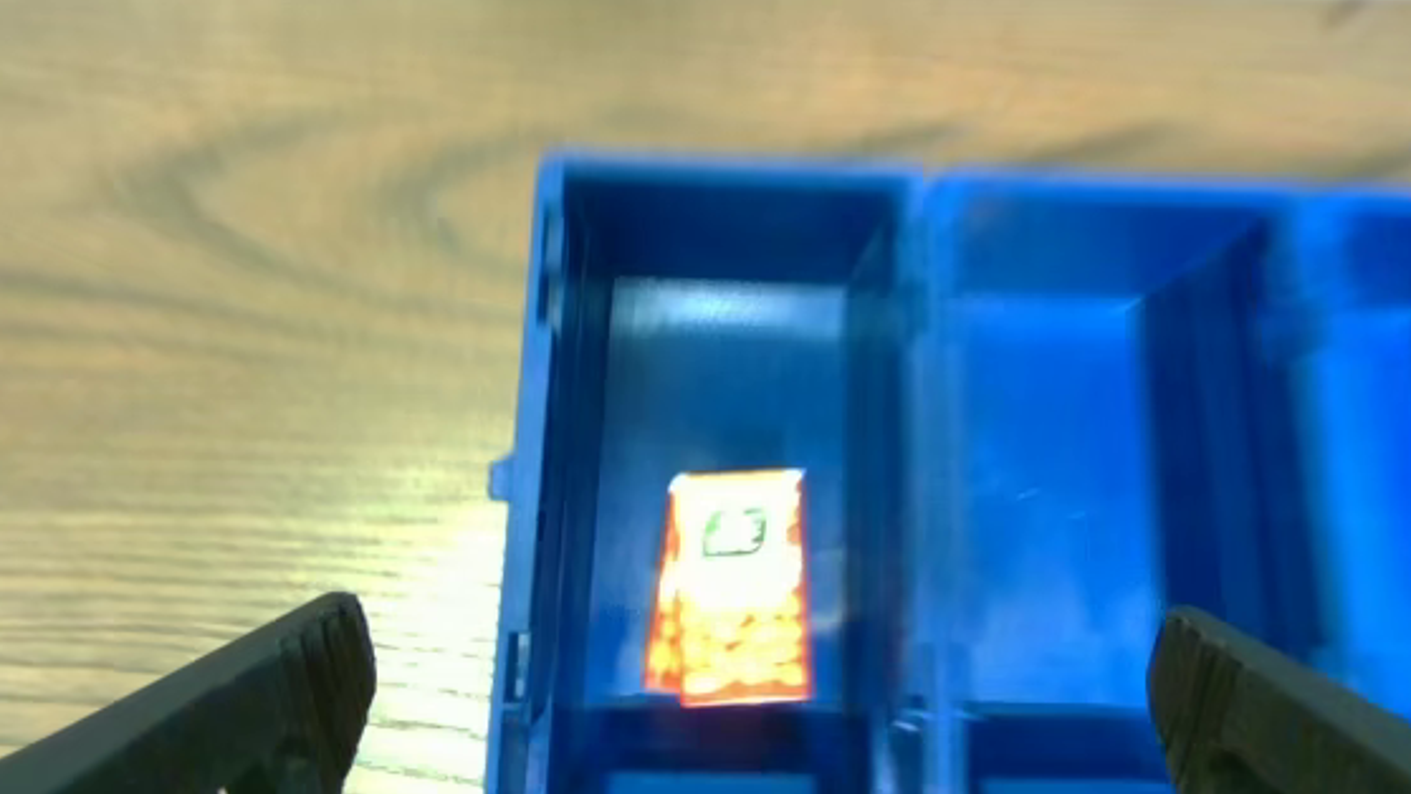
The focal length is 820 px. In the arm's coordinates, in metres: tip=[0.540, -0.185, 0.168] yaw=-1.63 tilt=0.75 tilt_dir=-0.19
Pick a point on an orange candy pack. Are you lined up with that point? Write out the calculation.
Orange candy pack: at (739, 582)
Spot straight below the gripper: (712, 614)
Offset right in the picture ~ 0.008 m
Offset up in the picture ~ 0.008 m
Picture right, in the arm's axes = (cos(yaw), sin(yaw)) = (cos(-1.63), sin(-1.63)) = (-0.059, -0.998)
Picture up, in the arm's axes = (-sin(yaw), cos(yaw)) = (0.998, -0.059)
Move = offset right * picture right + offset up * picture up = 0.008 * (-0.059, -0.998) + 0.008 * (0.998, -0.059) = (0.008, -0.008) m
Goal = tip + move = (0.540, -0.185) + (0.008, -0.008) = (0.548, -0.193) m
Length of the move = sqrt(0.008**2 + (-0.008)**2) = 0.011 m
Lined up (within 0.02 m)? 0.011 < 0.02, so yes
